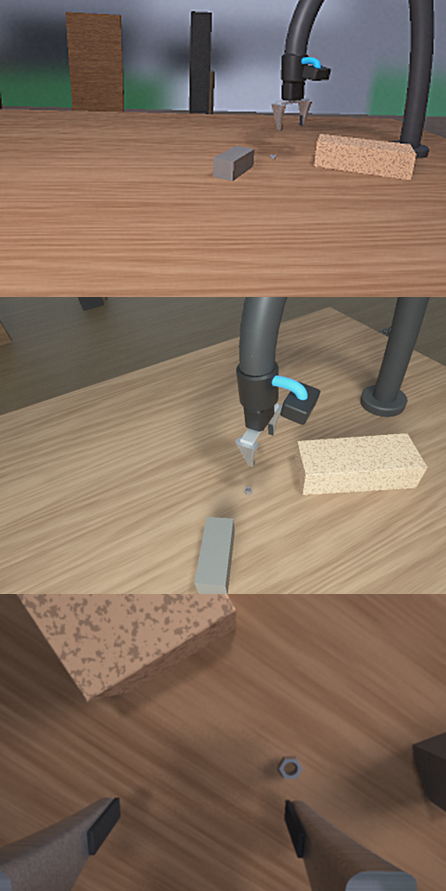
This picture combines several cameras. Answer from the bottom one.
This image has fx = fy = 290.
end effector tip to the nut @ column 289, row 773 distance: 3.1 inches
